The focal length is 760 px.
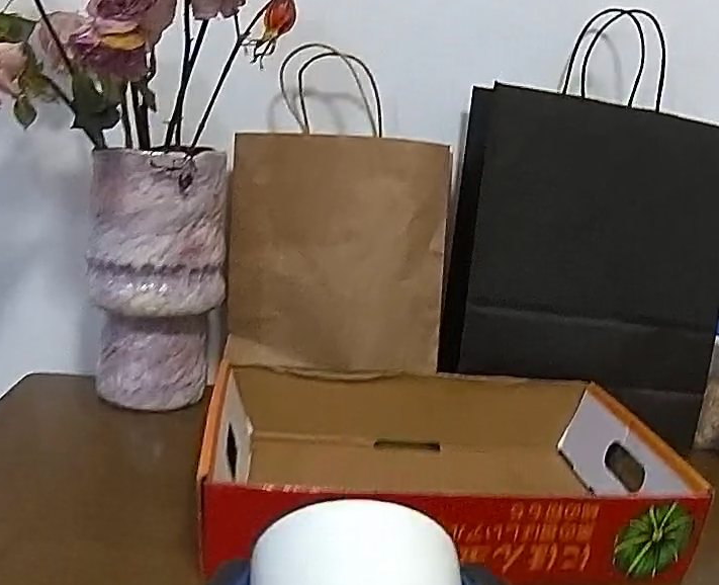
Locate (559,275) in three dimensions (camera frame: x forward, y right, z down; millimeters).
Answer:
(666, 180, -17)

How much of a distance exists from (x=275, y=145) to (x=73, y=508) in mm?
382

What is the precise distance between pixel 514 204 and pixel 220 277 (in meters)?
0.28

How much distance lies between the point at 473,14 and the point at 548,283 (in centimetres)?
28.5

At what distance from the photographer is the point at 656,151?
0.65 m

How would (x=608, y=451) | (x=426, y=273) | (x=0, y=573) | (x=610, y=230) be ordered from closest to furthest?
(x=0, y=573) < (x=608, y=451) < (x=610, y=230) < (x=426, y=273)

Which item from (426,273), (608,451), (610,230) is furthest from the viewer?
(426,273)

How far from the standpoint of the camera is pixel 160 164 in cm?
61.8

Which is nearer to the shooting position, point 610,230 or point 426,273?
point 610,230

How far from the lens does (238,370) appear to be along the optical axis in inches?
24.52

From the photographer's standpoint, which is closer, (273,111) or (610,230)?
(610,230)

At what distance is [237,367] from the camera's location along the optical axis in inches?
24.47

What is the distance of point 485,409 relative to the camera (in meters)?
0.66

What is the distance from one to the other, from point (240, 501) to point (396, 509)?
28.9 centimetres

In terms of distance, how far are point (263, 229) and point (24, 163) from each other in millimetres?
276

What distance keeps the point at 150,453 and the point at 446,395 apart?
0.26 m

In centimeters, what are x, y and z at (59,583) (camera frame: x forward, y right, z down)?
(39.8, -17.9, 16.8)

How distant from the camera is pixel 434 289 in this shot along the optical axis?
2.334 ft

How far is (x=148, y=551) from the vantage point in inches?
17.61

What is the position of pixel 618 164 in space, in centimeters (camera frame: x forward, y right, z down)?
(65.0, 23.2, -12.0)

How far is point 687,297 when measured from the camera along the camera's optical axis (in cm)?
66.8

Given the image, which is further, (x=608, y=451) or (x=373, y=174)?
(x=373, y=174)

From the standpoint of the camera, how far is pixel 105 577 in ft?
1.36
